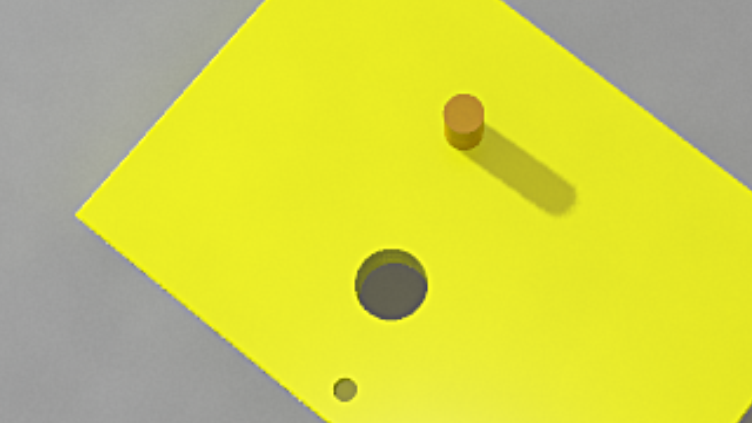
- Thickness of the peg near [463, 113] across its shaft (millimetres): 9
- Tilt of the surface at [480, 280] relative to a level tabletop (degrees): 0
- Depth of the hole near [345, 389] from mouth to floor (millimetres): 6
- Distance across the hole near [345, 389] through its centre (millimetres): 5
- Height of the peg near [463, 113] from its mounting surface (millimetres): 14
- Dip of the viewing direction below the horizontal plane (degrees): 76
